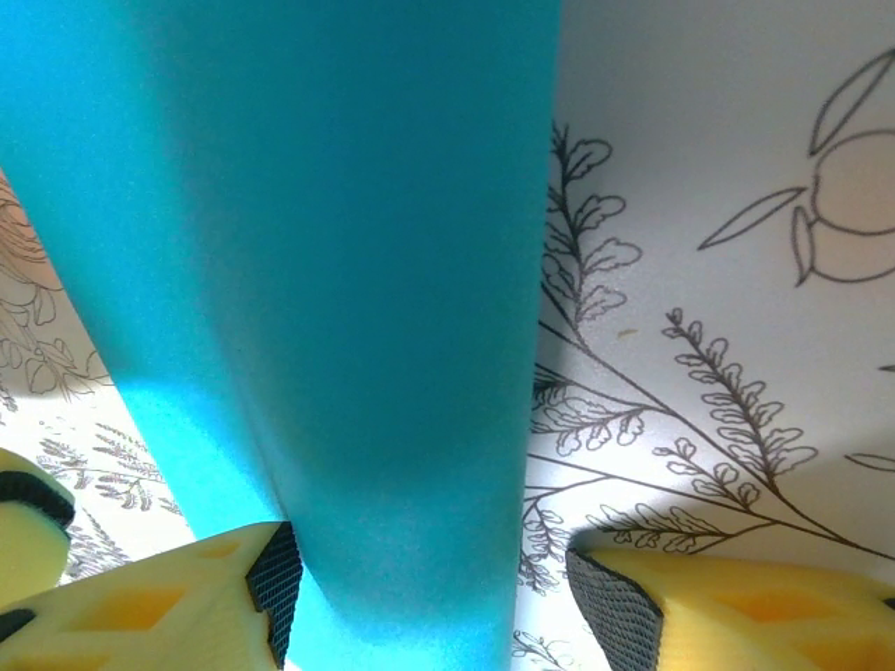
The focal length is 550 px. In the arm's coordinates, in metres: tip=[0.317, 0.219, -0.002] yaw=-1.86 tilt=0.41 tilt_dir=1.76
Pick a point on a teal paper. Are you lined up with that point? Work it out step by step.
Teal paper: pixel (284, 196)
Where the gripper would land: (458, 542)
Error right in the picture ~ -0.019 m
Error up in the picture ~ 0.061 m
Picture right, in the arm's axes = (cos(yaw), sin(yaw)) = (cos(-1.86), sin(-1.86)) = (-0.285, -0.958)
Picture up, in the arm's axes = (-sin(yaw), cos(yaw)) = (0.958, -0.285)
Move = error right * picture right + error up * picture up = -0.019 * (-0.285, -0.958) + 0.061 * (0.958, -0.285) = (0.064, 0.001) m
Target = tip + move = (0.317, 0.219) + (0.064, 0.001) = (0.381, 0.220) m
Distance to move = sqrt(0.064**2 + 0.001**2) = 0.064 m
Lined up (within 0.02 m)? 0.064 >= 0.02, so no
